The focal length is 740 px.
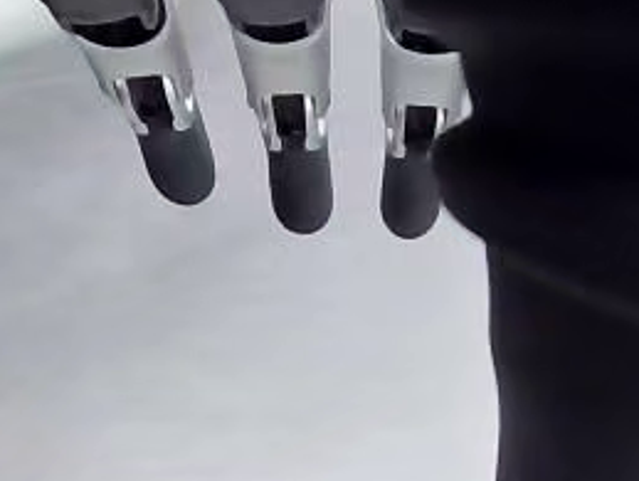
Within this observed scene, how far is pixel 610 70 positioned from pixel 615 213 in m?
0.01

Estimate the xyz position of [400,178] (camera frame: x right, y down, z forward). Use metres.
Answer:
(0.019, -0.014, 0.173)

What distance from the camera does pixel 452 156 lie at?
2.79 inches

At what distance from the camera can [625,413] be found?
62 millimetres

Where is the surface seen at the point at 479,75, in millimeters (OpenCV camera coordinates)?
(14, -15, 67)

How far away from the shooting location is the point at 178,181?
7.37 inches

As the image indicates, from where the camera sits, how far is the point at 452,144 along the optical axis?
0.07m

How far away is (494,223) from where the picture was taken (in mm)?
66

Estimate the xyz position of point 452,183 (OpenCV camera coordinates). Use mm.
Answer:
(13, -5, 71)

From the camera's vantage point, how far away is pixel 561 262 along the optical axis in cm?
6.2

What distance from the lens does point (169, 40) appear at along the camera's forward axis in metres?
0.15

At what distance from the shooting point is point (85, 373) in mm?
960

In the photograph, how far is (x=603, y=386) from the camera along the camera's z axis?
63 millimetres
